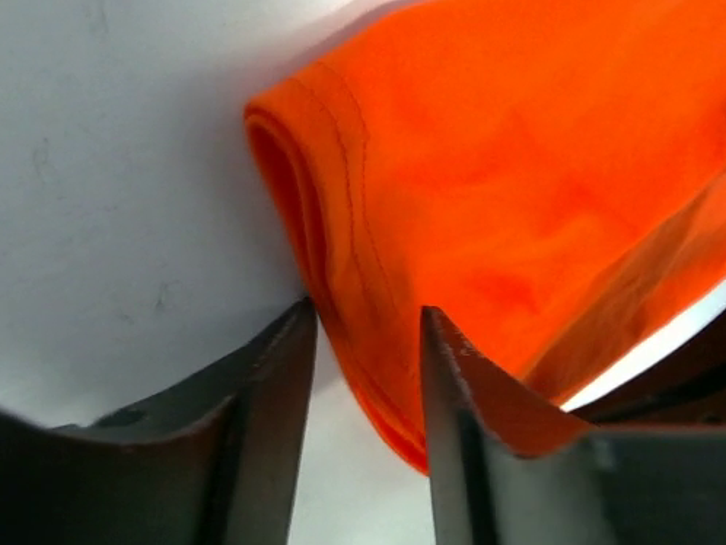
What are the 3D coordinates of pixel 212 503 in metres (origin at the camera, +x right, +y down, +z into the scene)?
(-0.018, 0.027, 0.069)

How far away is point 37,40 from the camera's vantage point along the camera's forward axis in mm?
86

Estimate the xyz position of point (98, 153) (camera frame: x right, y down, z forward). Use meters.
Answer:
(-0.046, -0.021, 0.101)

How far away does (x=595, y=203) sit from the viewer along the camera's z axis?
0.187 m

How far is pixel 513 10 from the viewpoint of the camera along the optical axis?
0.130 metres

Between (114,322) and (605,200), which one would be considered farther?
(605,200)

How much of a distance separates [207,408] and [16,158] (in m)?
0.053

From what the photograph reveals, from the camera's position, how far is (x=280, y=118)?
108mm

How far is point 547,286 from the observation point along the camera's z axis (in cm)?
19.1

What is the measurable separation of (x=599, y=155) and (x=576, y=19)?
51mm

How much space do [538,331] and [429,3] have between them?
0.130m

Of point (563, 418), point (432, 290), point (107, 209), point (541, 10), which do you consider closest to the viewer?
point (563, 418)

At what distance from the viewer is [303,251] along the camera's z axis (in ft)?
0.443

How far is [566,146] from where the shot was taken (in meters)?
0.168

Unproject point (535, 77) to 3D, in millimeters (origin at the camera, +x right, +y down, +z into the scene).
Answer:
(46, -51, 146)

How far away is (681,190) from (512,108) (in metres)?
0.102

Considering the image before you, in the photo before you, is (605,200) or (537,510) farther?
(605,200)

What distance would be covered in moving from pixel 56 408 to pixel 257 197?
0.062 metres

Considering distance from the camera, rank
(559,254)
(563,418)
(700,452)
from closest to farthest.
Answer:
(700,452) → (563,418) → (559,254)

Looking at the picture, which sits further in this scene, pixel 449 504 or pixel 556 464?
pixel 449 504

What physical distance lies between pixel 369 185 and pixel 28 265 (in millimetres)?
71

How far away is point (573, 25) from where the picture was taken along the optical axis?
143 mm

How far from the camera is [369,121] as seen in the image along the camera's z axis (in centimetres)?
12.3
